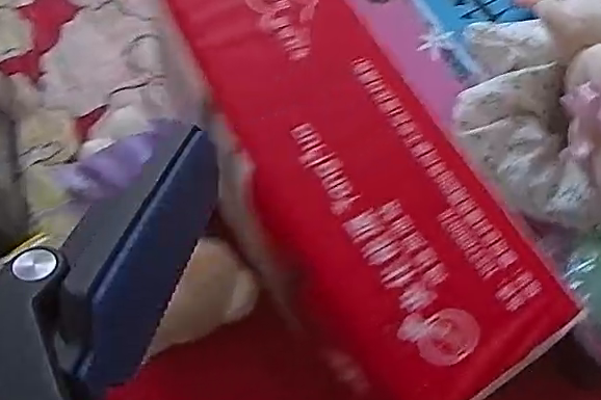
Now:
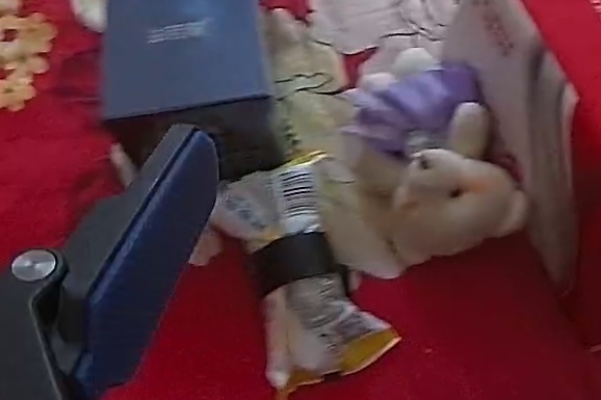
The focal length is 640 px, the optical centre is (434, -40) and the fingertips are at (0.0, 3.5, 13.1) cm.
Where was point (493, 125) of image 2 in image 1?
[213, 190]
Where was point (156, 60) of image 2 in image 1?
out of view
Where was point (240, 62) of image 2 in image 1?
out of view
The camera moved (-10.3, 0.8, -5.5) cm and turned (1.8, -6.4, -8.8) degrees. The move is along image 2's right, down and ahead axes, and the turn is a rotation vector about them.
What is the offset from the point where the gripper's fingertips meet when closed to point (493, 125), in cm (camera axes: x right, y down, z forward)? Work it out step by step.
Same point in image 1: (213, 190)
Lens distortion: too large to triangulate
Depth by eye: about 29.1 cm
Right of the camera: about 2.7 cm
Down from the camera: about 7.7 cm
From the fingertips = (right, down, depth) - fingertips = (2.7, 7.7, 29.1) - (0.0, 3.5, 13.1) = (2.7, 4.2, 16.0) cm
Between the fingers? no
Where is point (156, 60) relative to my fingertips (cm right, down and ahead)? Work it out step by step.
Same point in image 1: out of view, so can't triangulate
Depth by eye: about 25.1 cm
Right of the camera: about -11.8 cm
Down from the camera: about 4.3 cm
From the fingertips = (right, down, depth) - fingertips = (-11.8, 4.3, 25.1) - (0.0, 3.5, 13.1) = (-11.8, 0.8, 12.0) cm
Between the fingers? no
